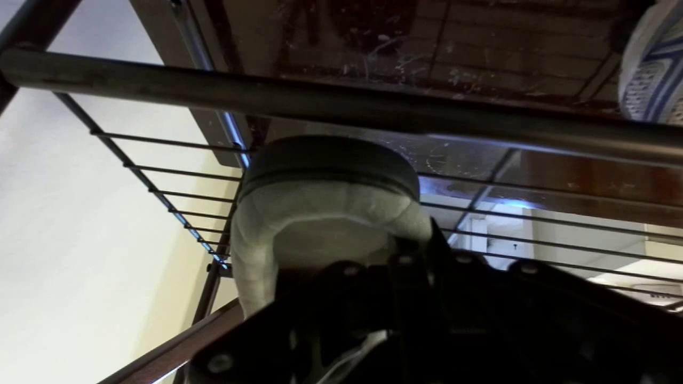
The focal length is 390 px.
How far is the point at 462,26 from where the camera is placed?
10.75 inches

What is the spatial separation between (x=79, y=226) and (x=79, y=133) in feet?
0.504

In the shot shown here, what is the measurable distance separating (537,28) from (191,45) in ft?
0.797

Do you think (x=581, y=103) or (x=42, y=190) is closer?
(x=581, y=103)

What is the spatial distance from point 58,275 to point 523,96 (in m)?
0.692

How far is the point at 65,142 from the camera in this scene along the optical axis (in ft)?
1.918

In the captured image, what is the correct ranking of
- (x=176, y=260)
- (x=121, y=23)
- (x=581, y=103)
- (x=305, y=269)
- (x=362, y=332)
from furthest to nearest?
(x=176, y=260) > (x=121, y=23) > (x=581, y=103) > (x=305, y=269) > (x=362, y=332)

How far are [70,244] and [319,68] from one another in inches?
21.42

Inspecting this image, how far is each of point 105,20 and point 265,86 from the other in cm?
63.9

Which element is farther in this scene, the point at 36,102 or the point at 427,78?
the point at 36,102

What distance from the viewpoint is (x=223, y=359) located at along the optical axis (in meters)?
0.084

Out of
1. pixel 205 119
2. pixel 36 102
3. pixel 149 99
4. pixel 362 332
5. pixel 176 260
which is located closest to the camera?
pixel 362 332

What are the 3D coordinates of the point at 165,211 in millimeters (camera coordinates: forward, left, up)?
(914, 415, -40)

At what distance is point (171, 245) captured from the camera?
3.177 ft

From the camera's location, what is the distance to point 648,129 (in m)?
0.134

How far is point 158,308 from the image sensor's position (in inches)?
37.58

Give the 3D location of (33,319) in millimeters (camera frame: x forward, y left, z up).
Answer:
(577, 456, -184)

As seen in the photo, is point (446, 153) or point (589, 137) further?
point (446, 153)

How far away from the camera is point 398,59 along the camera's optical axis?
30.9cm

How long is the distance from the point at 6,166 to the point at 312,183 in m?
0.544

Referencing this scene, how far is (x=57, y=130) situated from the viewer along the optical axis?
56.5cm

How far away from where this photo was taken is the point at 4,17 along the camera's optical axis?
459 millimetres

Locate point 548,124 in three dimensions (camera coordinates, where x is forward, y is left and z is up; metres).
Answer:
(0.135, -0.070, 0.024)
